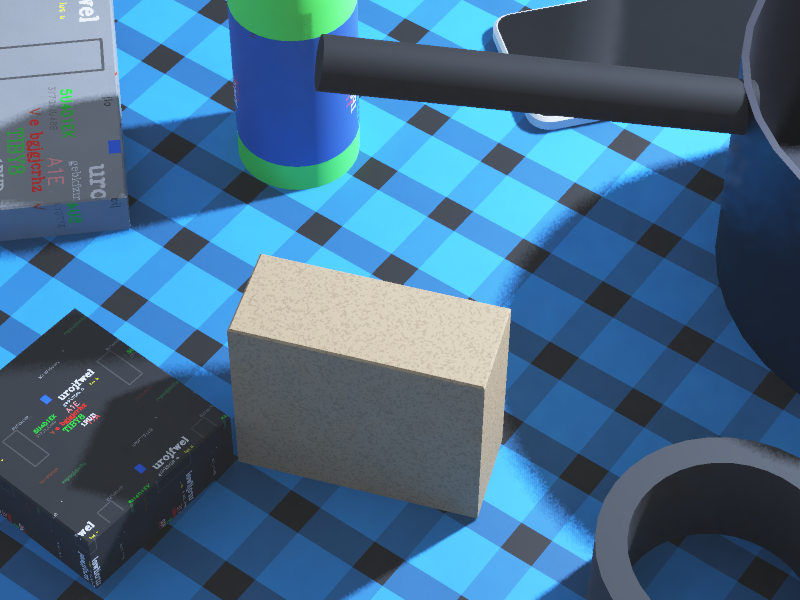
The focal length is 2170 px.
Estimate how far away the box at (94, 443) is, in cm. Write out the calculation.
Physical size ≈ 8.2 cm
Opposite edges: (26, 533), (155, 366)
Apparent size = √((155 − 26)² + (533 − 366)²) = 211 px
Depth = focal length × physical size / apparent size = 2170 × 8.2 / 211 = 84.3 cm
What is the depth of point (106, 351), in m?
0.867
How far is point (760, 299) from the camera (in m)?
0.884
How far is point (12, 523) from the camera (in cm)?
85.1
